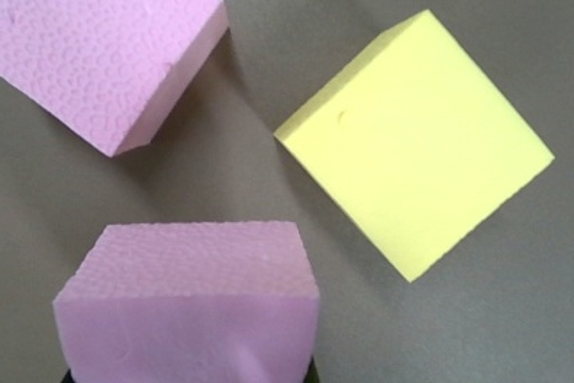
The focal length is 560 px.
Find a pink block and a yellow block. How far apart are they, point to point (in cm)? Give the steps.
Pink block: pixel (96, 23), depth: about 17.1 cm
Yellow block: pixel (410, 139), depth: about 17.4 cm
Difference across the image: about 10.3 cm
Depth difference = 17.4 - 17.1 = 0.3 cm
Total distance = sqrt(difference across the image^2 + depth difference^2) = sqrt(10.3^2 + 0.3^2) = 10.3 cm
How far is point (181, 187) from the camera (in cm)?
23.9
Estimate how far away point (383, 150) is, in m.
0.175
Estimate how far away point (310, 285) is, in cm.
12.7
